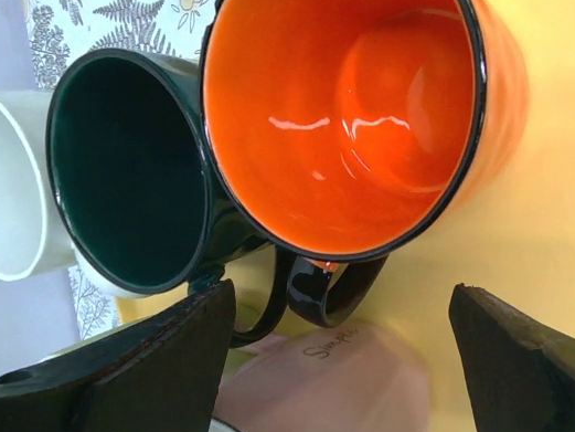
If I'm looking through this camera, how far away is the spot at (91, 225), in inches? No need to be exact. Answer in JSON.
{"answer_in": 8}
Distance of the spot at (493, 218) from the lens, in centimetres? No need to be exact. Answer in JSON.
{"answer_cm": 19}
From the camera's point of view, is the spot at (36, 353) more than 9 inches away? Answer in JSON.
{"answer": true}
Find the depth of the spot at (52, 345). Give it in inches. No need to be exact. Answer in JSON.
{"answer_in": 15}
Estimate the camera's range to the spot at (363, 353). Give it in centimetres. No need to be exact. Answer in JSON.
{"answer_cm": 19}
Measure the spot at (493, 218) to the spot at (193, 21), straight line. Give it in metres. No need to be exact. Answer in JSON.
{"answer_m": 0.18}
